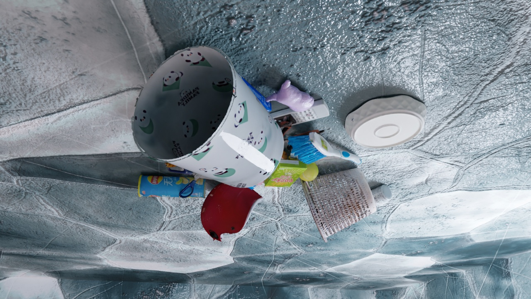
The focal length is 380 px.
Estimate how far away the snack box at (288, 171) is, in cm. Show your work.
Edge pixels: (264, 185), (307, 165)
Real span across the view ≈ 14.1 cm
Span in pixels = √((307 − 264)² + (185 − 165)²) = 47 px
Distance from the camera = focal length × real span ÷ span in pixels = 380 × 14.1 ÷ 47 = 114.0 cm
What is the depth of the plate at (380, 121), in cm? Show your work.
Edge pixels: (344, 126), (426, 114)
Real span across the view ≈ 21.3 cm
Span in pixels = √((426 − 344)² + (126 − 114)²) = 83 px
Distance from the camera = focal length × real span ÷ span in pixels = 380 × 21.3 ÷ 83 = 97.5 cm
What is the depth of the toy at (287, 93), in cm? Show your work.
Edge pixels: (282, 84), (312, 106)
Real span across the view ≈ 8.6 cm
Span in pixels = √((312 − 282)² + (106 − 84)²) = 37 px
Distance from the camera = focal length × real span ÷ span in pixels = 380 × 8.6 ÷ 37 = 88.3 cm
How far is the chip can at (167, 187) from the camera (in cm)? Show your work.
Edge pixels: (137, 186), (204, 186)
Real span across the view ≈ 21.8 cm
Span in pixels = 204 − 137 = 67 px
Distance from the camera = focal length × real span ÷ span in pixels = 380 × 21.8 ÷ 67 = 123.6 cm
